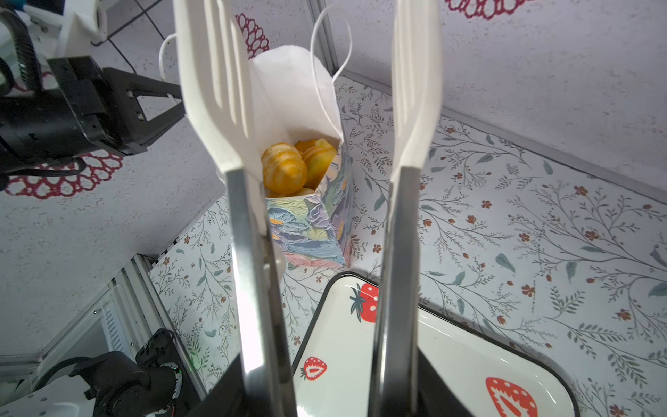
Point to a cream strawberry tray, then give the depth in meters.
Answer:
(451,346), 0.350 meters

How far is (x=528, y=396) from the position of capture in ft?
1.003

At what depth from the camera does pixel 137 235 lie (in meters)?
0.574

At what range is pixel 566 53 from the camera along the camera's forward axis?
354 millimetres

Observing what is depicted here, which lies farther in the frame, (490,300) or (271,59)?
(490,300)

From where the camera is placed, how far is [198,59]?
6.6cm

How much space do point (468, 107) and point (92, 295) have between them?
98.3cm

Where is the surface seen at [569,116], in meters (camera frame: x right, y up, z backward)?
(0.420, 0.143, -0.410)

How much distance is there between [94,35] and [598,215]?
27.96 inches

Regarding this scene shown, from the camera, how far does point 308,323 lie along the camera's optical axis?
41.8 cm

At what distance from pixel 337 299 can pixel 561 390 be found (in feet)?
1.022

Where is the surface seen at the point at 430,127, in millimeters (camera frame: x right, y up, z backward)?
(28, 20, -65)

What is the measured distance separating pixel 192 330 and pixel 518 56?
76.9 centimetres

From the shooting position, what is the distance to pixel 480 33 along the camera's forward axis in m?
0.411

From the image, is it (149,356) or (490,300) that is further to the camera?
(149,356)

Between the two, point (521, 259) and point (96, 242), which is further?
point (96, 242)

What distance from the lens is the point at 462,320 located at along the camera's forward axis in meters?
0.363

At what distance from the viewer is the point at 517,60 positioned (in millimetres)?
402
